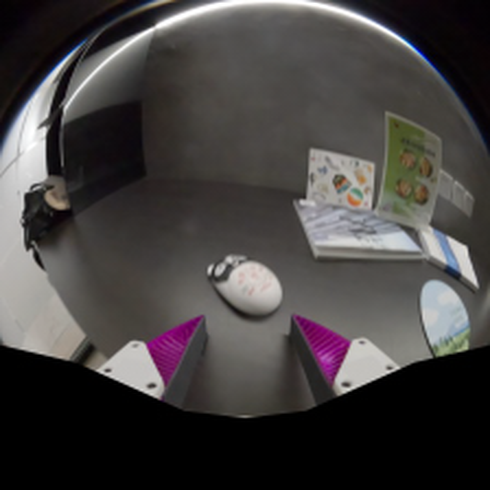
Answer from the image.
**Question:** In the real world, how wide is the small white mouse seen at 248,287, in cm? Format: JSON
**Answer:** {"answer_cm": 5.7}

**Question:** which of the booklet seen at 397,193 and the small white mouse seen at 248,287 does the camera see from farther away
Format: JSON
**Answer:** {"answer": "booklet"}

